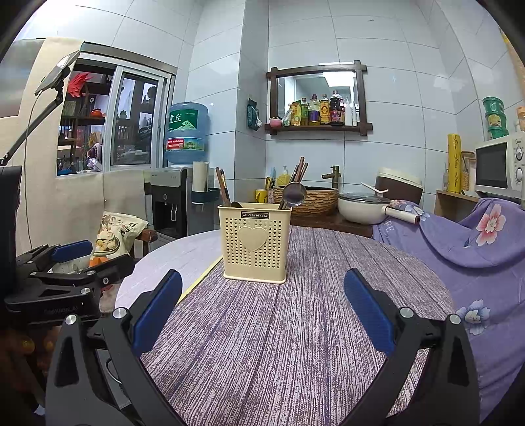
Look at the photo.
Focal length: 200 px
Question: Would a finger opening of 0.3 m be wide enough for the cream perforated utensil holder at column 254, row 240?
Answer: yes

Question: Versus the cream perforated utensil holder at column 254, row 240, is the pot at column 364, row 204 further right or further left in the image?
Answer: right

Question: With the camera as the reference point, is the pot at column 364, row 204 farther or closer than the cream perforated utensil holder at column 254, row 240?
Answer: farther

Question: Thinking about the pot at column 364, row 204, would the metal spoon at column 294, row 194 need to go farther away from the camera or closer to the camera to end up in the same spot?
Answer: farther

